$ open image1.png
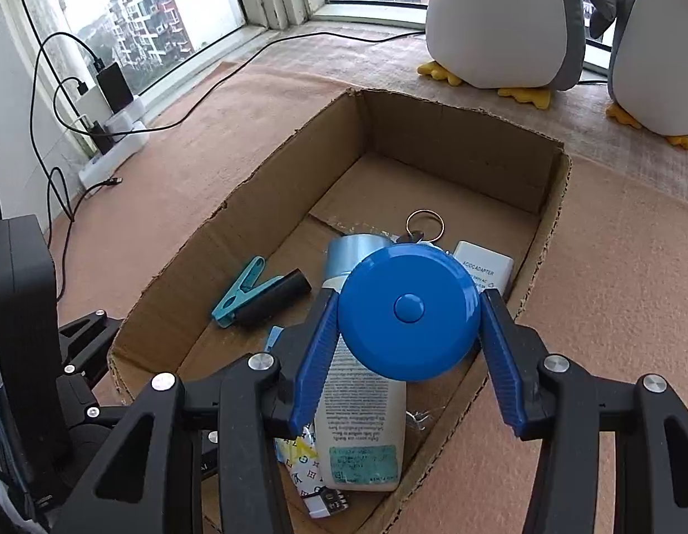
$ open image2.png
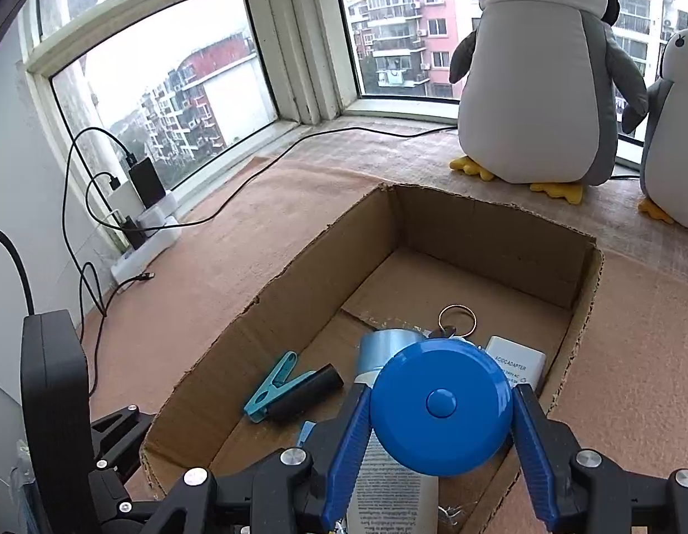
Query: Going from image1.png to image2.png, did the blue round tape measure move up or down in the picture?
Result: down
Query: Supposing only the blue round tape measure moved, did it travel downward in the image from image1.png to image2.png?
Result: yes
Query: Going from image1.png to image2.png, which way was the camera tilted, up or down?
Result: up
